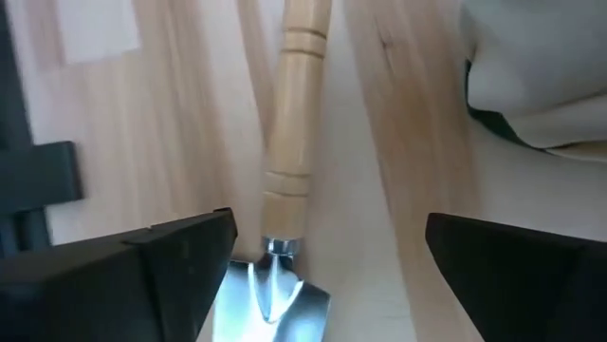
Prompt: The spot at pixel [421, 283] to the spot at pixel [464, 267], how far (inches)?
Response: 1.6 inches

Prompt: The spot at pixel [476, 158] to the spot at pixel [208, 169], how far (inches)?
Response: 4.2 inches

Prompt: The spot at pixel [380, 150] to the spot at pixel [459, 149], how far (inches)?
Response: 1.2 inches

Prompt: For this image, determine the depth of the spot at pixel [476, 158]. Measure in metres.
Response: 0.121 metres

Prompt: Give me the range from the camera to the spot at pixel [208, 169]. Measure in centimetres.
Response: 12.5 centimetres

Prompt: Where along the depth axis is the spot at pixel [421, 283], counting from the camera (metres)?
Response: 0.120 metres

